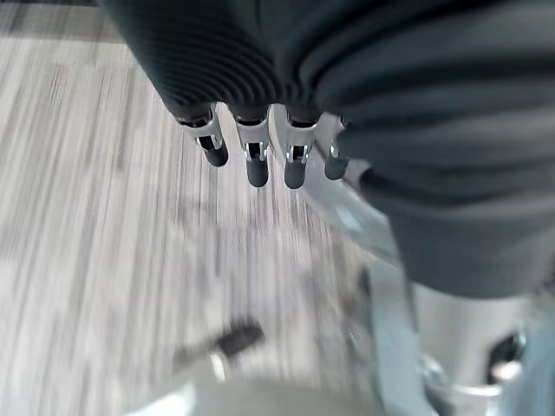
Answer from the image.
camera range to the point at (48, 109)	58.7cm
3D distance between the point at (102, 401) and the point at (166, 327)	15.1cm
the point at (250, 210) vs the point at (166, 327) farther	The point at (250, 210)
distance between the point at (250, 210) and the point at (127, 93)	40.7cm
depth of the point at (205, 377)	50.0cm
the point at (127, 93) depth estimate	64.4cm
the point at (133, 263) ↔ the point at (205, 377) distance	26.0cm
